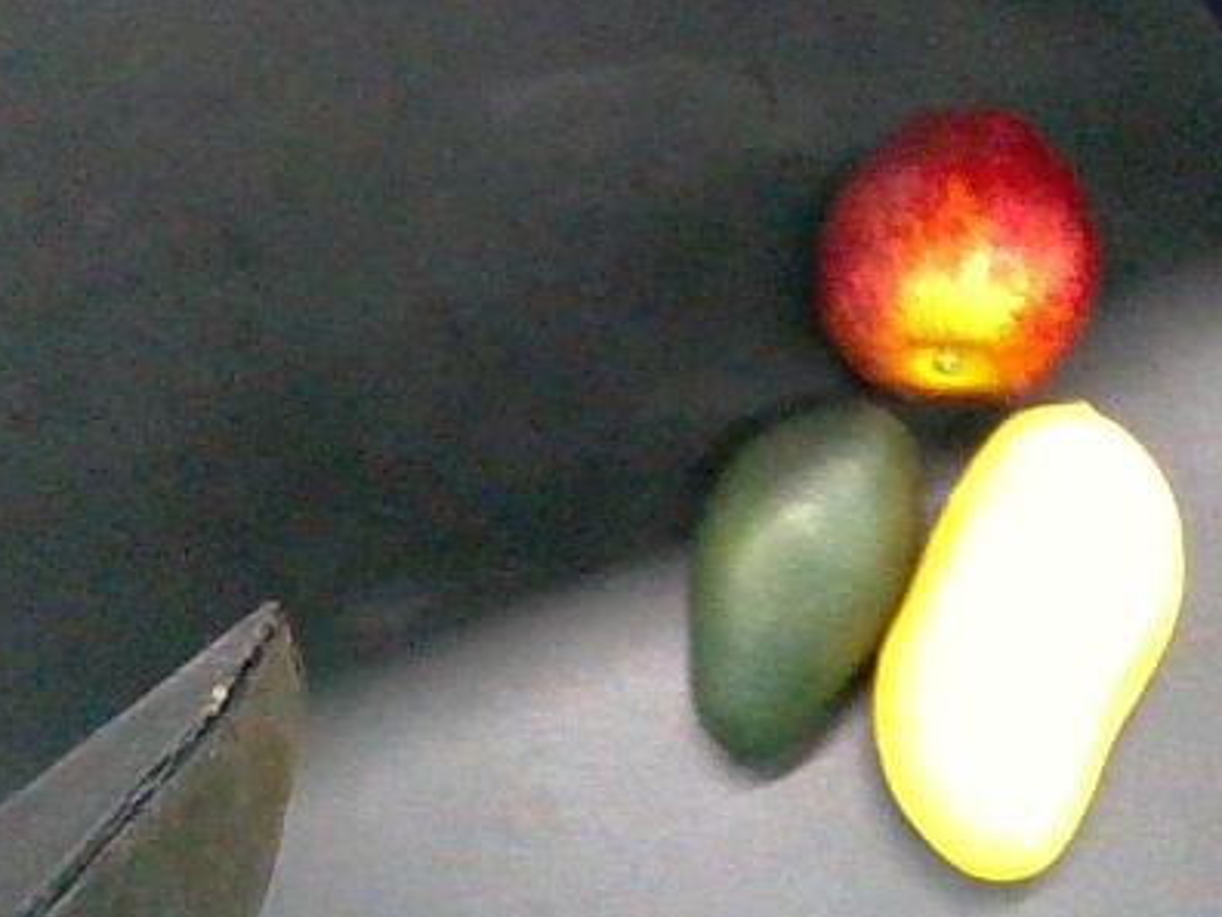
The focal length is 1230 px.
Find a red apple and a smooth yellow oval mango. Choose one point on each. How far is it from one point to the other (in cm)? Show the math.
Red apple: at (958, 254), depth ~ 31.9 cm
Smooth yellow oval mango: at (1038, 609), depth ~ 30.3 cm
Difference in the image plane ~ 9.1 cm
Depth difference = 31.9 - 30.3 = 1.6 cm
Distance = sqrt(difference in the image plane**2 + depth difference**2) = sqrt(9.1**2 + 1.6**2) = 9.2 cm
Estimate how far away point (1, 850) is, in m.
0.070
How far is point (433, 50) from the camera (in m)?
0.433
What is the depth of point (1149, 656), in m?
0.310
